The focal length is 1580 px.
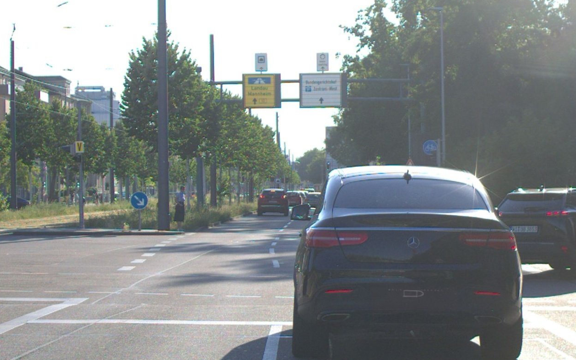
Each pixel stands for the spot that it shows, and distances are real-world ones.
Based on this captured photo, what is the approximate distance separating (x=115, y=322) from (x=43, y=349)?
3.00m

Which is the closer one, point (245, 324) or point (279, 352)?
point (279, 352)

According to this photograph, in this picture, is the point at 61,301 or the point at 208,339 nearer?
the point at 208,339

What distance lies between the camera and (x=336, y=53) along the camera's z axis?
77.4 meters

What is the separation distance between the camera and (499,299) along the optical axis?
42.1 ft

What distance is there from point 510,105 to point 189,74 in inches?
562

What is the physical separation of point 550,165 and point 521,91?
7.86 metres

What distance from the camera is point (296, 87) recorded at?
7719 cm

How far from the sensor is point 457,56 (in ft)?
218

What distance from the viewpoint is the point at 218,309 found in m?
20.3

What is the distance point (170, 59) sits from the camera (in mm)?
62207

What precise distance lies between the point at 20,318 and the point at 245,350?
4.32 metres

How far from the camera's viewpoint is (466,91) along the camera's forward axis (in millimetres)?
69009

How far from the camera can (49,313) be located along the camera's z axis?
19217mm

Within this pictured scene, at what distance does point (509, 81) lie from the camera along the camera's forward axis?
67113 millimetres

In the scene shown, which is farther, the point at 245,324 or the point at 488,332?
the point at 245,324

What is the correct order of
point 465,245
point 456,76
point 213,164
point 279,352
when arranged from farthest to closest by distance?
point 213,164 → point 456,76 → point 279,352 → point 465,245

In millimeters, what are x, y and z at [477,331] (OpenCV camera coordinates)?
(1596, 1271, 13274)

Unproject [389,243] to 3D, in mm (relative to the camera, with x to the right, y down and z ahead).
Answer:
(835, 523, 12994)

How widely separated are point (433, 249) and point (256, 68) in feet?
212

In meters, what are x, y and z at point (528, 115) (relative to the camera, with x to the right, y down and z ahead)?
(9.19, -2.44, 60.39)

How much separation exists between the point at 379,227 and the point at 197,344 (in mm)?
3195

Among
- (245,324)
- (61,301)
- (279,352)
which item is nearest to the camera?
(279,352)
